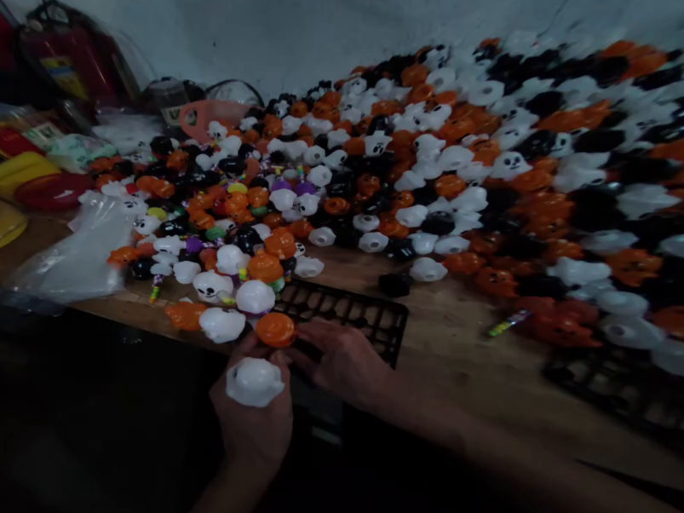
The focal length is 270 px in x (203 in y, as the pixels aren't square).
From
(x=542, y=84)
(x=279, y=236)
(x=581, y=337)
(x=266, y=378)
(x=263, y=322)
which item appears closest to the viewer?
(x=266, y=378)

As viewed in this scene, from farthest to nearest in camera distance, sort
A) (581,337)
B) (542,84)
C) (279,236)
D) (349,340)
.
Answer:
(542,84) > (581,337) > (279,236) > (349,340)

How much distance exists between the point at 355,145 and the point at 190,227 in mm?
316

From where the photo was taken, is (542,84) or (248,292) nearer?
(248,292)

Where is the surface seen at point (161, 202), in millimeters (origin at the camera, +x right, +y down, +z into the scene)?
(-318, -129, 410)

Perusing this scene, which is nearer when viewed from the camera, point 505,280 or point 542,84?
point 505,280

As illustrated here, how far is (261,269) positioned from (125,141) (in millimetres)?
759

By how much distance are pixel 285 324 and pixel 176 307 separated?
0.105 m

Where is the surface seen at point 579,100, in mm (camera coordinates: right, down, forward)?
(291, -265, 430)

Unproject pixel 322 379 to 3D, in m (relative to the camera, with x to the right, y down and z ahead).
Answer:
(-0.019, 0.146, 0.244)

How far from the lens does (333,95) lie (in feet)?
1.805

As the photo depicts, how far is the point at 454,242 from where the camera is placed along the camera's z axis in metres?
0.410

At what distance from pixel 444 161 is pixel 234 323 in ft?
1.279

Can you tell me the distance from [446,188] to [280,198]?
0.231 metres

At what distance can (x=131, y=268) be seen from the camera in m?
0.333

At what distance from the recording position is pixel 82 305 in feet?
1.012

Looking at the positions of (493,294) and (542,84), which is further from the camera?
(542,84)

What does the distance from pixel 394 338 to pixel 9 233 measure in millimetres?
671

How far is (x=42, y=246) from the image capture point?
0.419 metres

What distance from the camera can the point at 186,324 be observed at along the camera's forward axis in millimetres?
220

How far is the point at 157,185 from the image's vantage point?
37.8cm

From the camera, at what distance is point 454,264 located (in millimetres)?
393

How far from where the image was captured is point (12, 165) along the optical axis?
42.3cm
